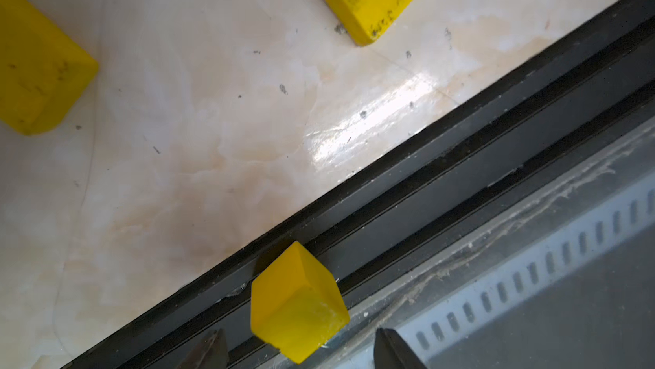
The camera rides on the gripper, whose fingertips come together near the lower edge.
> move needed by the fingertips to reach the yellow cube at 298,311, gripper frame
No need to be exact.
0 mm to the right, then 3 mm up, then 12 mm forward.
